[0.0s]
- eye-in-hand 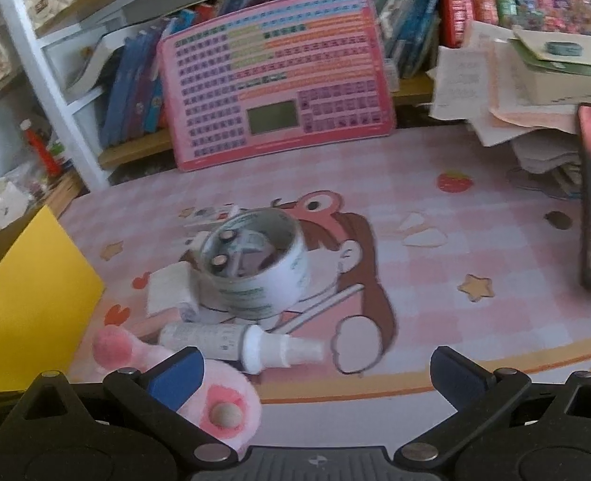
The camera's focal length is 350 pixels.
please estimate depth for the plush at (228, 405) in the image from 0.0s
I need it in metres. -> 0.159 meters
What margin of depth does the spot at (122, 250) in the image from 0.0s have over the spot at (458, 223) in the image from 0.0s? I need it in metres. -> 0.114 meters
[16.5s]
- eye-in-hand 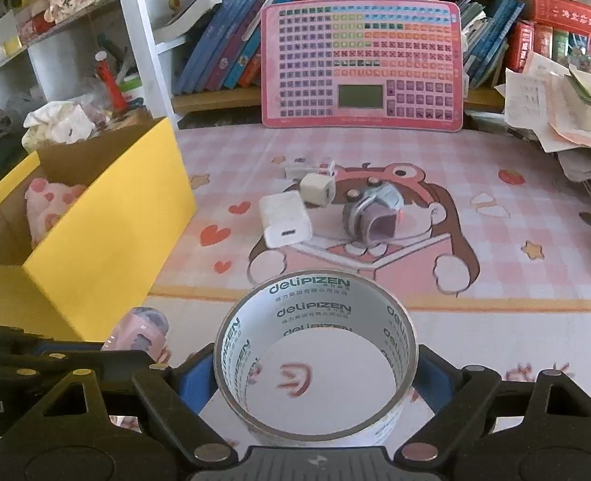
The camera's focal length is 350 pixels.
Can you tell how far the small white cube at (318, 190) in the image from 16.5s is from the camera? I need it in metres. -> 0.367 meters
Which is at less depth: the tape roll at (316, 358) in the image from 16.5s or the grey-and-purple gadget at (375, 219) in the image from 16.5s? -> The tape roll
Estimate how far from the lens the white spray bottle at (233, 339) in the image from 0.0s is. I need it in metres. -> 0.217 meters
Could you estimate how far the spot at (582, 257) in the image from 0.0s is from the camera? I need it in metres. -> 0.194 meters
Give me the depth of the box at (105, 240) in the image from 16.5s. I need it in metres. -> 0.255 meters
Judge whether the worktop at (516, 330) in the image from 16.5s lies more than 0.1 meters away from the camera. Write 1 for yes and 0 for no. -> 1
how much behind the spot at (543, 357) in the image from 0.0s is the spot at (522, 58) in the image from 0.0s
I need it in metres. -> 0.088 meters
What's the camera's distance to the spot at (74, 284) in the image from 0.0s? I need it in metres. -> 0.309 meters
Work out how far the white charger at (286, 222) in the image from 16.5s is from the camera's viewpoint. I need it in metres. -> 0.322 meters
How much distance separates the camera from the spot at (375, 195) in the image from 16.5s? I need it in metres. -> 0.316 meters
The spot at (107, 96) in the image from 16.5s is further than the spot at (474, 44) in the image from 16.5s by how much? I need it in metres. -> 0.158 meters
